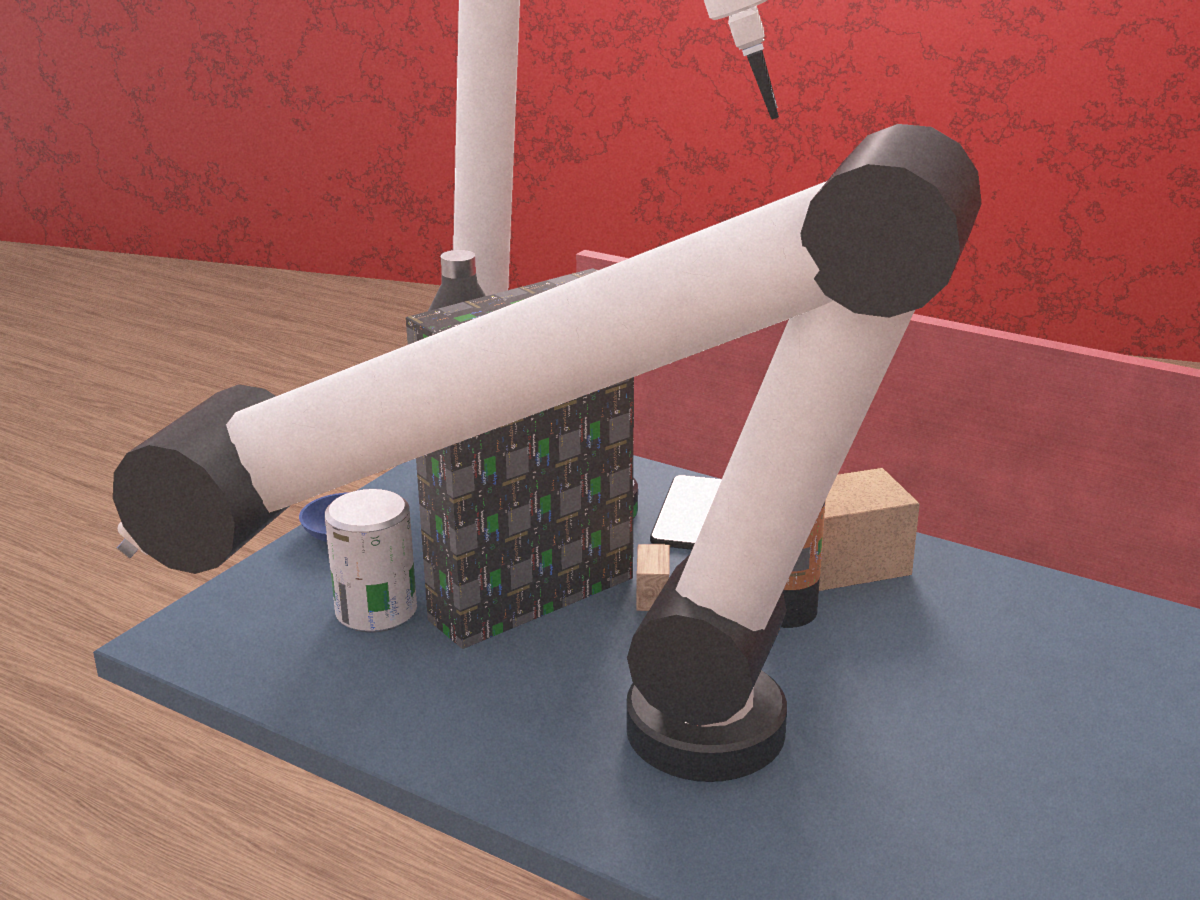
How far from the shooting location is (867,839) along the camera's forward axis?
102.2 centimetres

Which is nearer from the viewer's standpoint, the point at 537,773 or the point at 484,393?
the point at 484,393

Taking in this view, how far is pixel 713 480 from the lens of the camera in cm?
150.3

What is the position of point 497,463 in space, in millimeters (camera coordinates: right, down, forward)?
(-86, 11, 1188)

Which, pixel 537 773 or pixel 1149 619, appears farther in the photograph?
pixel 1149 619

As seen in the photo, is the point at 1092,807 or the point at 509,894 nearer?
the point at 1092,807

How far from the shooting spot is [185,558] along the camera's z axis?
3.156 feet

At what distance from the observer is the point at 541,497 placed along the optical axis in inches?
48.52

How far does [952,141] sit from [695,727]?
0.471 meters

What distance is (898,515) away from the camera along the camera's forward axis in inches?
51.52

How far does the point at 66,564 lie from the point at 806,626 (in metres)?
2.320

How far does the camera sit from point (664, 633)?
1.039 meters

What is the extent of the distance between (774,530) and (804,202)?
23.6cm

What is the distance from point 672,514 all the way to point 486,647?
282 mm

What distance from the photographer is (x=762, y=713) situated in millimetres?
1098

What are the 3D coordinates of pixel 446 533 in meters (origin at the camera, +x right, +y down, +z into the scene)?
(-0.130, 0.071, 1.200)

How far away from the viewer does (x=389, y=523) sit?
1222 millimetres
